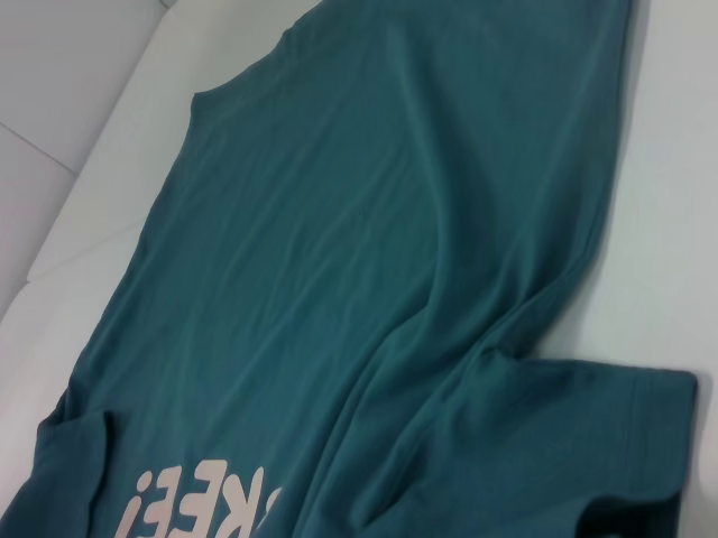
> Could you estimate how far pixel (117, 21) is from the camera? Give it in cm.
116.6
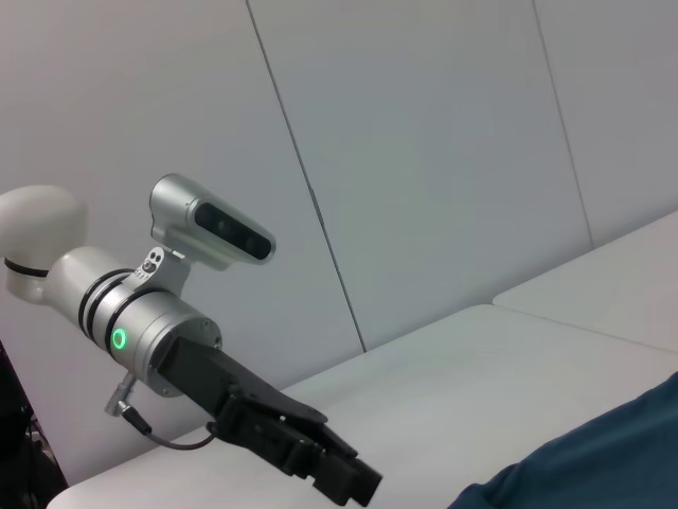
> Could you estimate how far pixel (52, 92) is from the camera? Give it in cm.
71.2
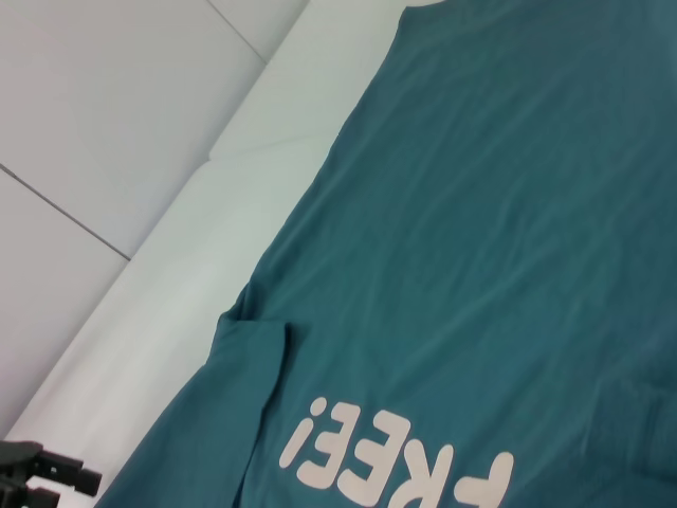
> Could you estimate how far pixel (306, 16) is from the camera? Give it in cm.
104.9
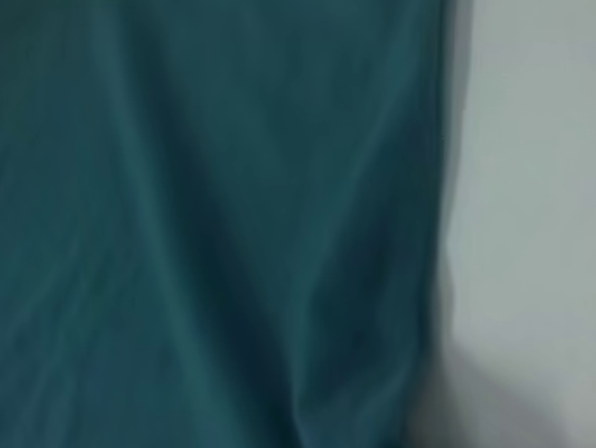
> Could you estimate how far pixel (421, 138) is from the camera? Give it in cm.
40.1
